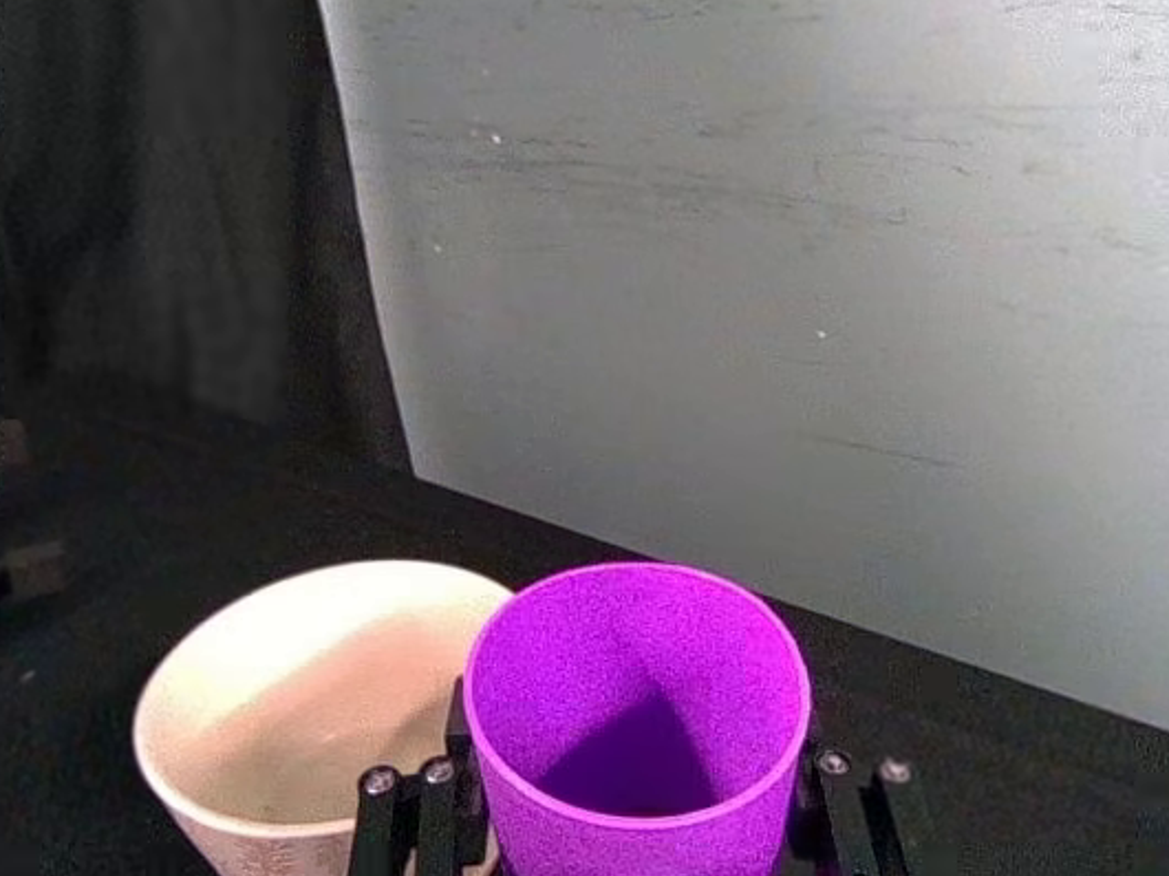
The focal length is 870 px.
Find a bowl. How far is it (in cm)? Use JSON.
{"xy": [294, 702], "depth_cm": 33.7}
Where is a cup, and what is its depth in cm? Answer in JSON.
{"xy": [636, 702], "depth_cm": 16.0}
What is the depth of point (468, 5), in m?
0.785
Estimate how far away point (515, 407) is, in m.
0.918
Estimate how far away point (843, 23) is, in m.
0.611
